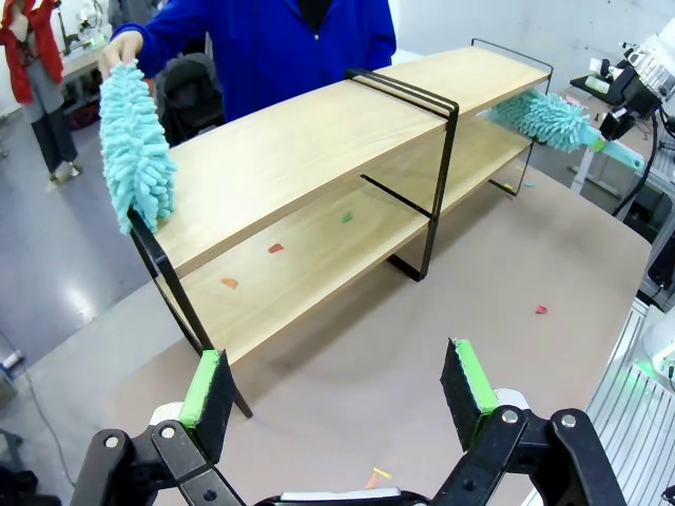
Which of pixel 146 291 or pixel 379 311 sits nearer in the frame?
pixel 379 311

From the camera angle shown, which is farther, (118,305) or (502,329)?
(118,305)

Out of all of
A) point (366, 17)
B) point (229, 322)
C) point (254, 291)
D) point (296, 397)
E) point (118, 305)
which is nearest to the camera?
point (229, 322)

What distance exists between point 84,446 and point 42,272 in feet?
4.084

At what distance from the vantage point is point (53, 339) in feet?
5.165

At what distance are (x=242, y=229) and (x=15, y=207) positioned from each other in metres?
3.296

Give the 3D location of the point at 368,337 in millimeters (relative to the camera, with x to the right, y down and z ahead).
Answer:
(54, 137, 650)

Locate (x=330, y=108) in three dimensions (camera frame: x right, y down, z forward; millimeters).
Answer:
(-9, -207, 500)

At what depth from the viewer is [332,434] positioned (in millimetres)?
534

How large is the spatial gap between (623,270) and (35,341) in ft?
8.134

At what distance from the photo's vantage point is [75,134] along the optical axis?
10.310 ft

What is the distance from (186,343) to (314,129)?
43.3 cm

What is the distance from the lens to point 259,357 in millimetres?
625

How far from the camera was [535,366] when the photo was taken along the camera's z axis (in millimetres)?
595

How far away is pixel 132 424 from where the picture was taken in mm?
527

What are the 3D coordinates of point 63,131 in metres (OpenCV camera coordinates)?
(-2.050, -0.955, 2.240)

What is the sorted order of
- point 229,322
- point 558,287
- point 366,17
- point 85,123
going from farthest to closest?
point 85,123 → point 366,17 → point 558,287 → point 229,322

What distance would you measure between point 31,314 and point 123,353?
2.593 ft

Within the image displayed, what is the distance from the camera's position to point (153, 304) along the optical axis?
1713 millimetres

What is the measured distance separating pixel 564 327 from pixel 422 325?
0.290 meters

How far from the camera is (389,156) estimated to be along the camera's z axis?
1.431ft

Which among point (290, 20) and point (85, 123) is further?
point (85, 123)

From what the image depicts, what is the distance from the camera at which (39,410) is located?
1.303m
